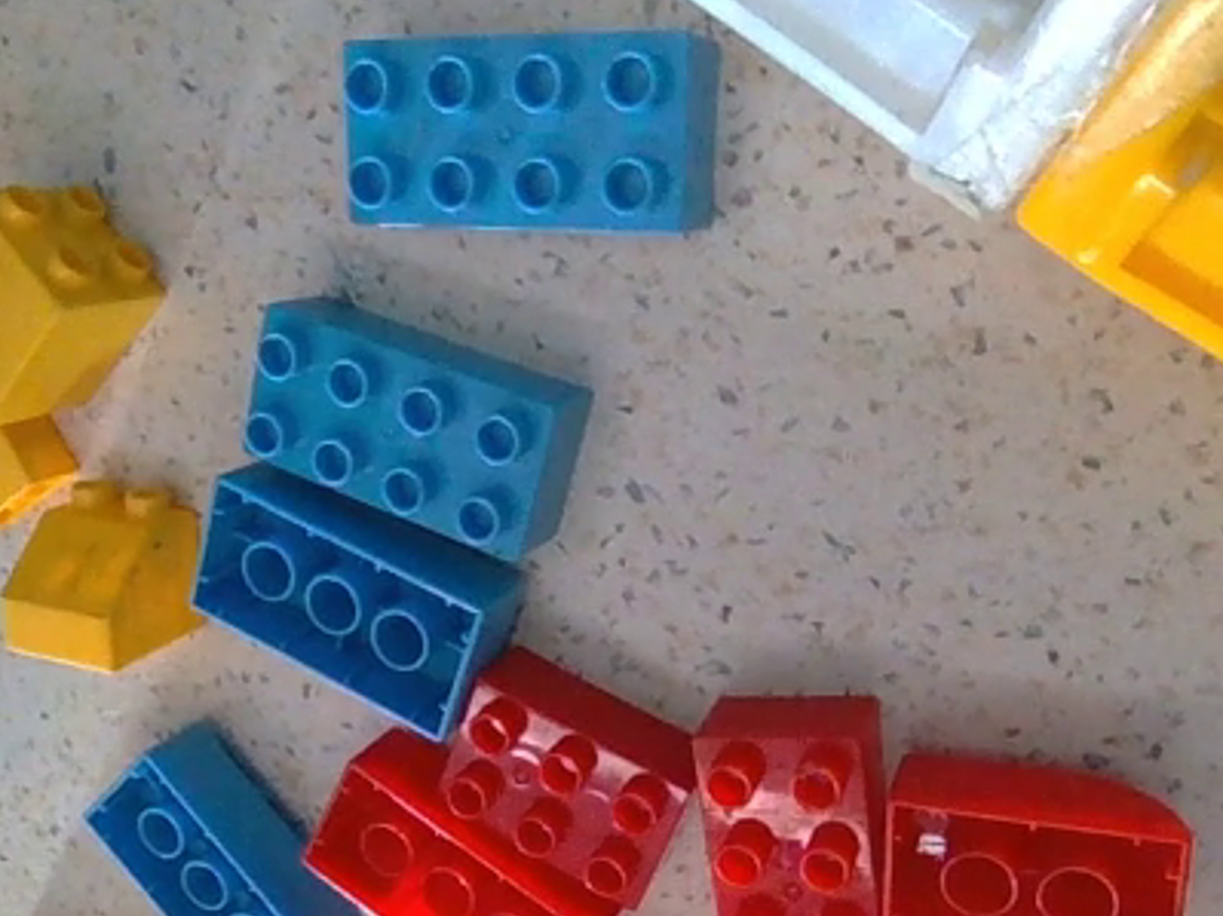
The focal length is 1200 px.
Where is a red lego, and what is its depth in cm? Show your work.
Pixel: (795, 856)
Edge pixels: (713, 879), (881, 865)
Span in the image = √((881 - 713)² + (879 - 865)²) = 169 px
Physical span ≈ 3.1 cm
Distance from the camera = focal length × physical span / span in the image = 1200 × 3.1 / 169 = 22.0 cm
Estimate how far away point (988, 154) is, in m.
0.158
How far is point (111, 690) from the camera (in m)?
0.304
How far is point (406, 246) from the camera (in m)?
0.238
